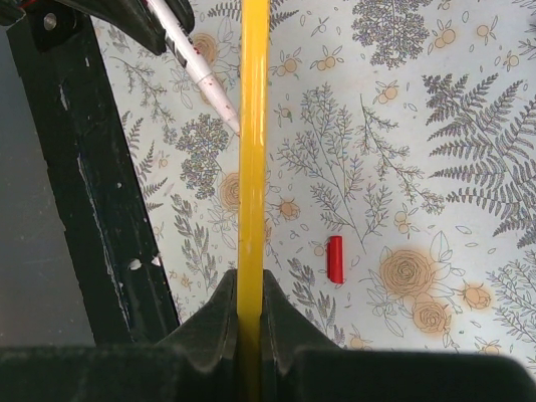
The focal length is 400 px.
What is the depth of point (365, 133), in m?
0.34
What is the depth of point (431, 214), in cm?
32.6
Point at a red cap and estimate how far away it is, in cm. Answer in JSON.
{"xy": [336, 260], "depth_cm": 35.0}
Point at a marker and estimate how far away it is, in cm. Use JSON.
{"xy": [204, 72], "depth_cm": 17.1}
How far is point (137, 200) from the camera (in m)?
0.43
